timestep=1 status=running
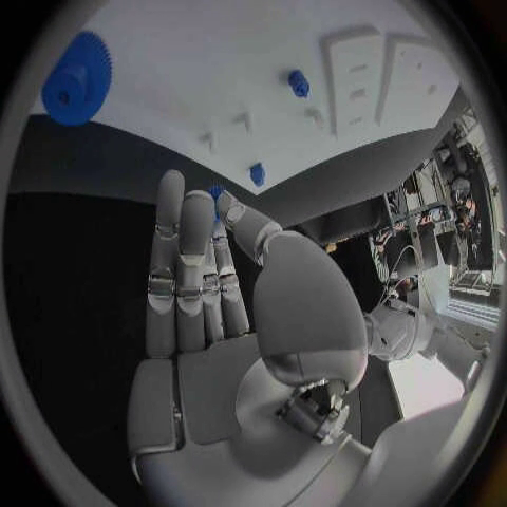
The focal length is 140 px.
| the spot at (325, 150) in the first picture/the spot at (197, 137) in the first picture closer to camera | the spot at (197, 137) in the first picture |
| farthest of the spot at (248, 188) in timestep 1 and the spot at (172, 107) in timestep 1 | the spot at (248, 188) in timestep 1 |
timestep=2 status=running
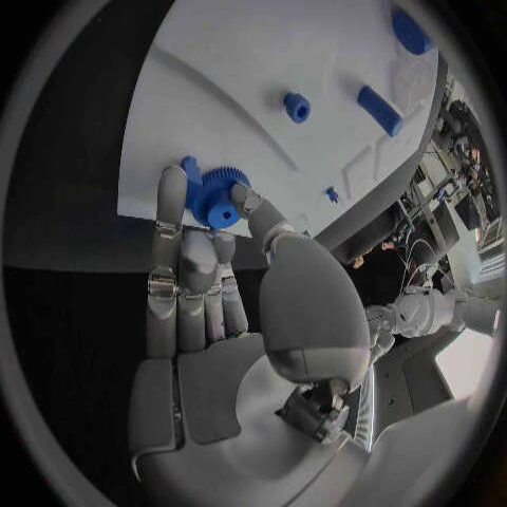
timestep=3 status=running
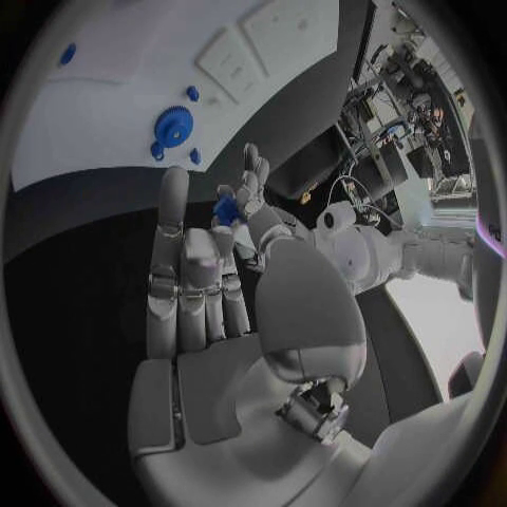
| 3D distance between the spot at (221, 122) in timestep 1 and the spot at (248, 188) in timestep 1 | 13 cm |
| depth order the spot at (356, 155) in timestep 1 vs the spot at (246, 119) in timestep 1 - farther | the spot at (356, 155) in timestep 1 |
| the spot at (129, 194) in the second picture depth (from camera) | 9 cm |
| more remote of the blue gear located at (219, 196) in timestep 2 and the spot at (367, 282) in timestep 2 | the spot at (367, 282) in timestep 2 |
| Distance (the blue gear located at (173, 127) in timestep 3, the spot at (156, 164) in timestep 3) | 9 cm |
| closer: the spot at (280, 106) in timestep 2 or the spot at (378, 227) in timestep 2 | the spot at (280, 106) in timestep 2 |
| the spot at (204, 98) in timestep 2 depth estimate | 6 cm |
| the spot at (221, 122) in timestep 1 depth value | 11 cm |
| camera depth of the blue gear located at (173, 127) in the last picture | 15 cm |
